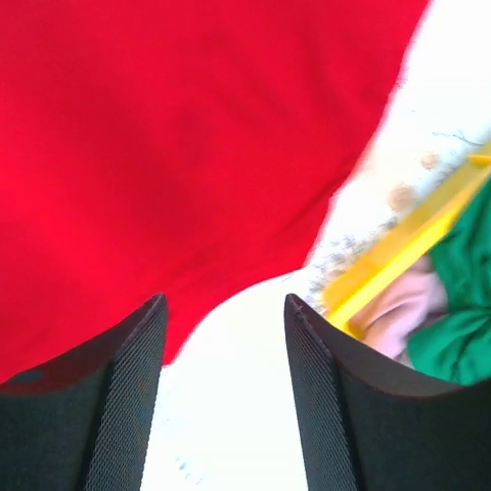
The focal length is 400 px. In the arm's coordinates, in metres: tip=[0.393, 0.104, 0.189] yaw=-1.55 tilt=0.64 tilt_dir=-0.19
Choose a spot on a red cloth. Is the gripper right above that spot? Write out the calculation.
Red cloth: at (106, 153)
Going straight down, the gripper lands at: (191, 220)
Error right in the image ≈ -0.062 m
Error up in the image ≈ 0.051 m
Image right, in the arm's axes = (cos(yaw), sin(yaw)) = (cos(-1.55), sin(-1.55)) = (0.021, -1.000)
Image up, in the arm's axes = (-sin(yaw), cos(yaw)) = (1.000, 0.021)
Move = error right × image right + error up × image up = -0.062 × (0.021, -1.000) + 0.051 × (1.000, 0.021) = (0.050, 0.063) m
Target = tip + move = (0.393, 0.104) + (0.050, 0.063) = (0.443, 0.167) m
Length of the move = √(0.050² + 0.063²) = 0.080 m
Lined up (within 0.02 m)? 0.080 ≥ 0.02, so no
